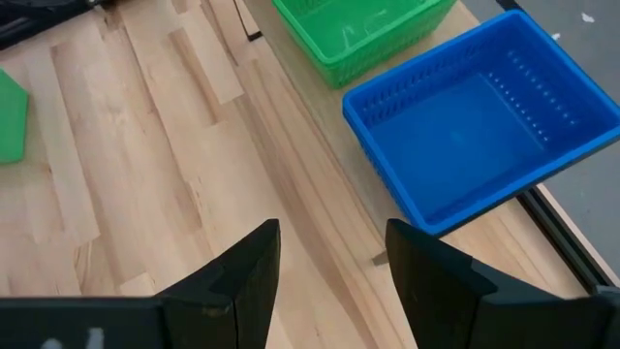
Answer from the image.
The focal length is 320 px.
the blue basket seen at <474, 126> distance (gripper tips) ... 217 mm
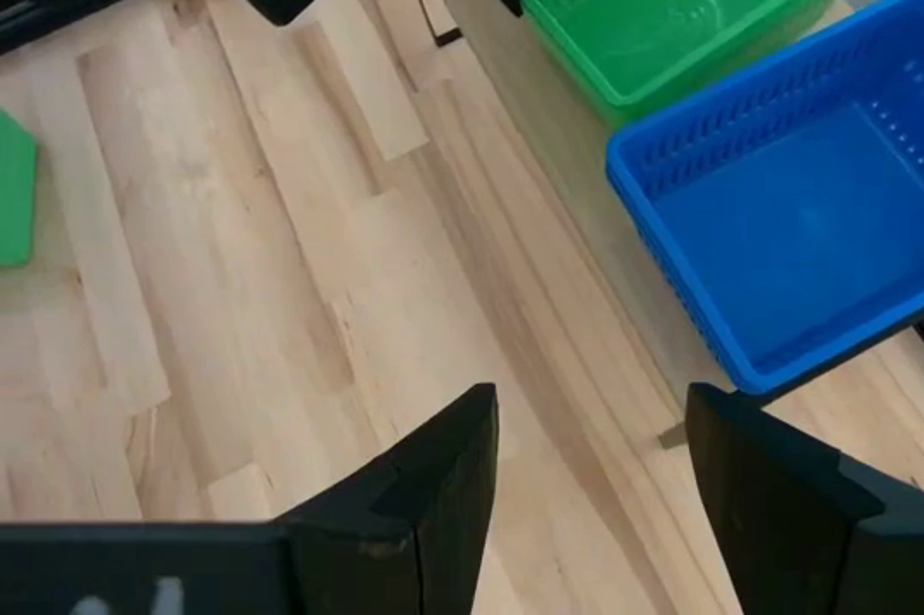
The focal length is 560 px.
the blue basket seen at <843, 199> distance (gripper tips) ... 217 mm
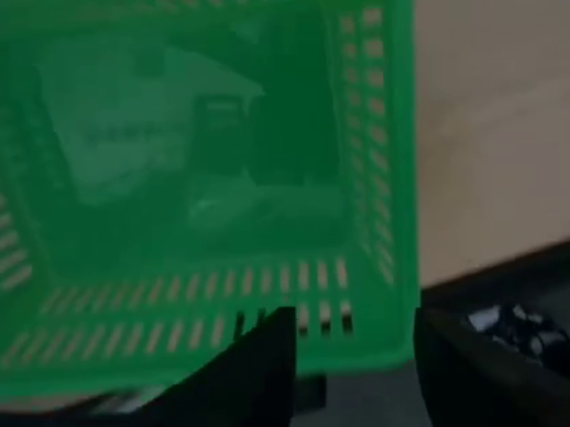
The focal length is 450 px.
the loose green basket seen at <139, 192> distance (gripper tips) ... 110 mm
